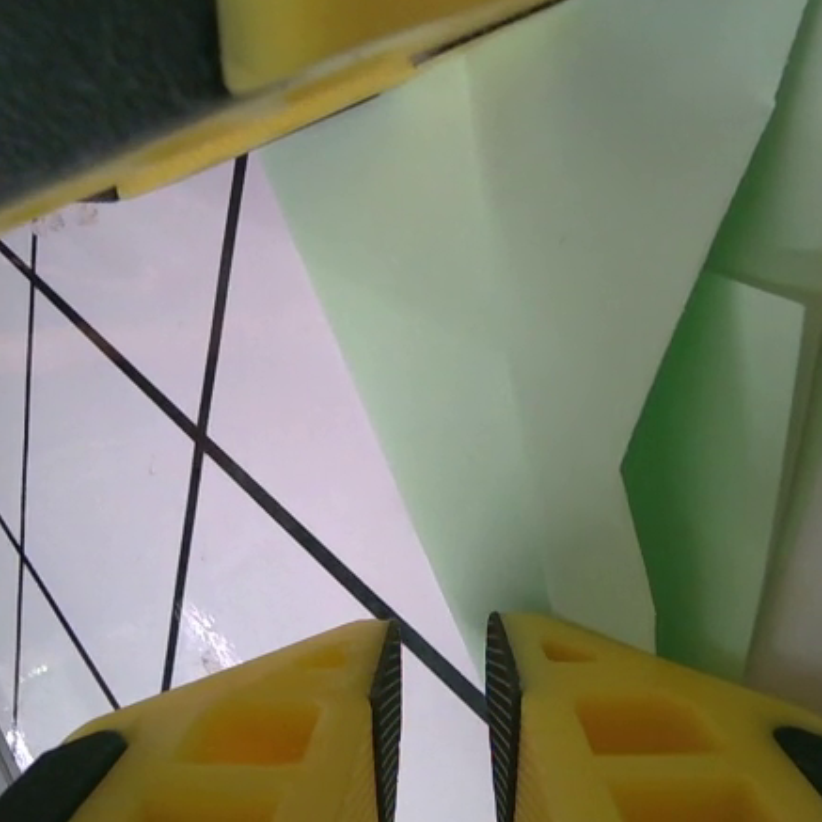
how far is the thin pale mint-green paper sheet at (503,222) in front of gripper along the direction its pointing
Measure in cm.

Estimated 2.7 centimetres.

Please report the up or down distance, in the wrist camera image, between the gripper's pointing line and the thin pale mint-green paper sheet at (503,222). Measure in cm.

It's 4.8 centimetres up.

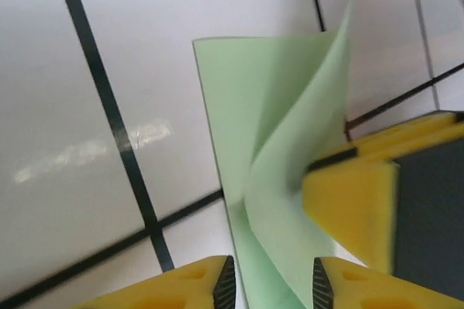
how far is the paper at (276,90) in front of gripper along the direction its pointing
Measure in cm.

Estimated 6.6 centimetres.

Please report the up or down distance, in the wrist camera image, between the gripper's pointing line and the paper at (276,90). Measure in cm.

It's 2.7 centimetres up.

